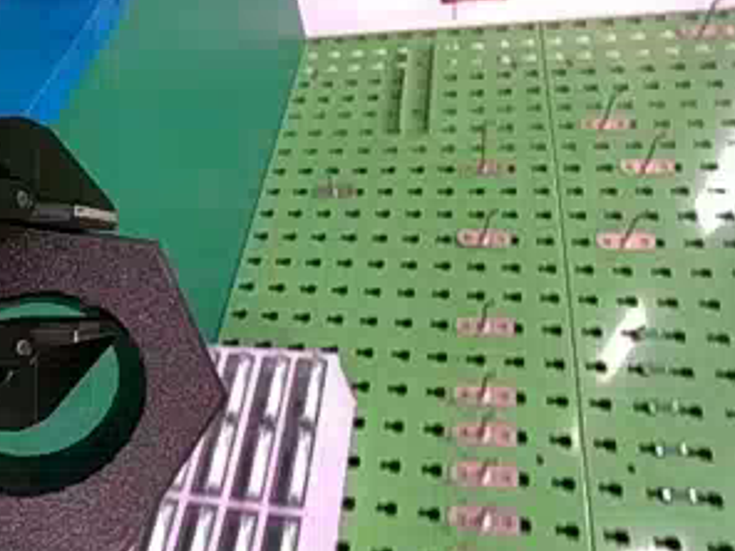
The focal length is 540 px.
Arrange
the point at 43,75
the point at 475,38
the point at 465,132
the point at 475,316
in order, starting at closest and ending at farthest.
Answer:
the point at 43,75
the point at 475,316
the point at 465,132
the point at 475,38

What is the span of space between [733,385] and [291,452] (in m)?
0.534

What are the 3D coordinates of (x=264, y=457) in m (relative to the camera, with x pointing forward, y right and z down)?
(0.524, -0.103, 0.181)

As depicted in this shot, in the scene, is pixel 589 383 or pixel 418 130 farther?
pixel 418 130

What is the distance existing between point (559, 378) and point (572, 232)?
23.8 centimetres

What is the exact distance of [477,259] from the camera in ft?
2.663

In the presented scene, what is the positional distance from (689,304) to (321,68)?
806 mm

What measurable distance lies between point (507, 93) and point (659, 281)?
45.1 cm

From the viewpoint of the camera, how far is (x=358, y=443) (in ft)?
2.224

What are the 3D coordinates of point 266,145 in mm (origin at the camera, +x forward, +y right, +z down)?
(961, -184, -236)

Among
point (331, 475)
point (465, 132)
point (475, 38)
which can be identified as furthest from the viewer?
point (475, 38)

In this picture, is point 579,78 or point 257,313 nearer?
point 257,313

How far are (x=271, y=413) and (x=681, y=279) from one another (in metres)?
0.580

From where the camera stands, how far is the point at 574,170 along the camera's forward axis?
0.890m

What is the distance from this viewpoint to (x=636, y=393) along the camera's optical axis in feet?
2.217

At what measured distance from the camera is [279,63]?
1.021 metres

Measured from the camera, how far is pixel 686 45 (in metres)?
1.018

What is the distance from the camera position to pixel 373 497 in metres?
0.640

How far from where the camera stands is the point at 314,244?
0.865m

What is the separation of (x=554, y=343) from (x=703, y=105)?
53.4 centimetres

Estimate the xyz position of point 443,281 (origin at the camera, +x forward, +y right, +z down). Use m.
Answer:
(0.796, 0.109, 0.009)

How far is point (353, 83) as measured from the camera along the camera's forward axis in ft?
3.547

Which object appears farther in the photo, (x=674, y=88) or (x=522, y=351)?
(x=674, y=88)
